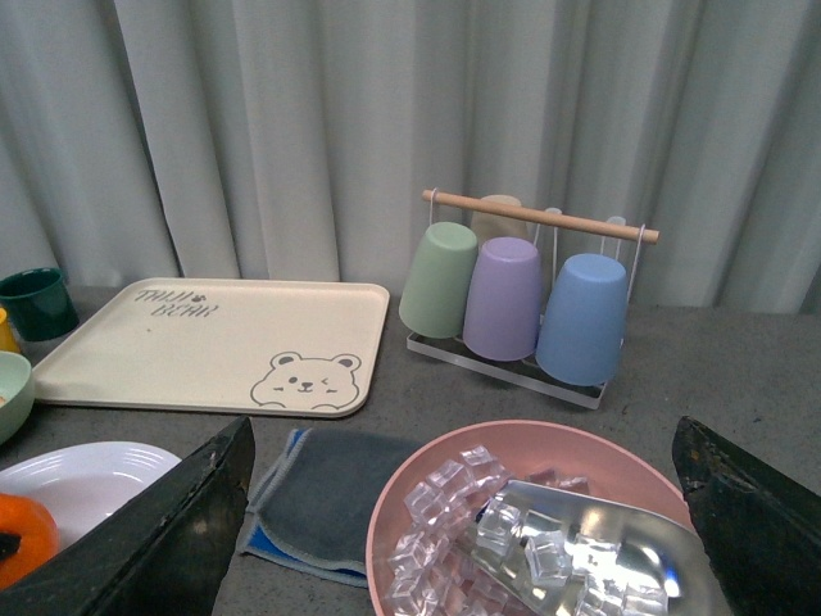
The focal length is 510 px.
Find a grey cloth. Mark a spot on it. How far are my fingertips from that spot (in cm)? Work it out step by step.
Where the fingertips would meet: at (451, 429), depth ≈ 10.0 cm
Grey cloth: at (314, 499), depth ≈ 41.7 cm
Ahead = object depth - fingertip depth = 41.7 - 10.0 = 31.7 cm
Right of the fingertips ≈ -8.6 cm
Down from the fingertips ≈ 12.9 cm
Straight-line distance = √(ahead² + right² + down²) = √(31.7² + (-8.6)² + 12.9²) = 35.3 cm
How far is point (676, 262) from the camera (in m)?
0.70
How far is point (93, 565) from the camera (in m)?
0.06
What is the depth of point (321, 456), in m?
0.45
